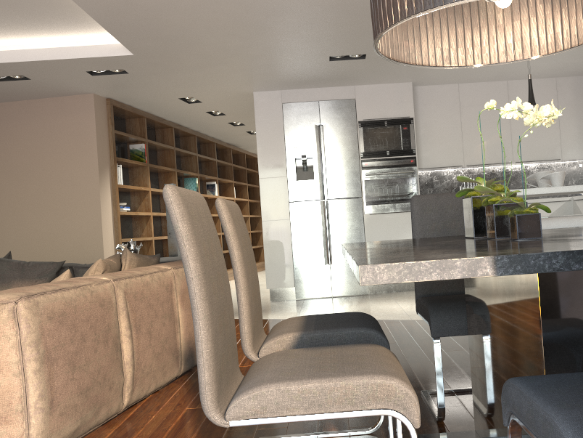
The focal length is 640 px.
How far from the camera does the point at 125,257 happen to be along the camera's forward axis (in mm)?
3917

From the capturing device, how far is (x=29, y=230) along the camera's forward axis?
295 inches

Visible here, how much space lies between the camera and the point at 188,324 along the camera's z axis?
3914 mm

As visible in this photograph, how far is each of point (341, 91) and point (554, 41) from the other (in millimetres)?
5563

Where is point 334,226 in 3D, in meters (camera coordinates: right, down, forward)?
(0.52, 0.09, 7.58)

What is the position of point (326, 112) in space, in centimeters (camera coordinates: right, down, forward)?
(42, -126, 760)

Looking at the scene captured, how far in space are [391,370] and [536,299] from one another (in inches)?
16.2

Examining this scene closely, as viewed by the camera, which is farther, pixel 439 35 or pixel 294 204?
pixel 294 204

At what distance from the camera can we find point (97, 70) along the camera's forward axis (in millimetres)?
6344

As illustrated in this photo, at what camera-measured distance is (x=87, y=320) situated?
2.86 m

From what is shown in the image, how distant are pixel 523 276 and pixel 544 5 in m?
0.77

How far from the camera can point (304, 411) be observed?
147cm

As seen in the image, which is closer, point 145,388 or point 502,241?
point 502,241

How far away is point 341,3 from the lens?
4.78 m

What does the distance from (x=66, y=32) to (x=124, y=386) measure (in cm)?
375

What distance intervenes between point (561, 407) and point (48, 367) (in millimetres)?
2052

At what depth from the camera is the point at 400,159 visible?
24.8ft

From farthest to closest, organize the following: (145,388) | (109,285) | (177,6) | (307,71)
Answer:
(307,71) → (177,6) → (145,388) → (109,285)

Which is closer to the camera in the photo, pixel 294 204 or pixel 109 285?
pixel 109 285

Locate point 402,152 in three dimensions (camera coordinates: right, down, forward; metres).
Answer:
(1.34, -0.80, 7.56)

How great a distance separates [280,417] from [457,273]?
1.83 feet

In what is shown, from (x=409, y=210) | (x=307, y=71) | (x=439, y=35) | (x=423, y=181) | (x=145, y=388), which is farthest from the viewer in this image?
(x=423, y=181)

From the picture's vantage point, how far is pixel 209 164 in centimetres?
1123
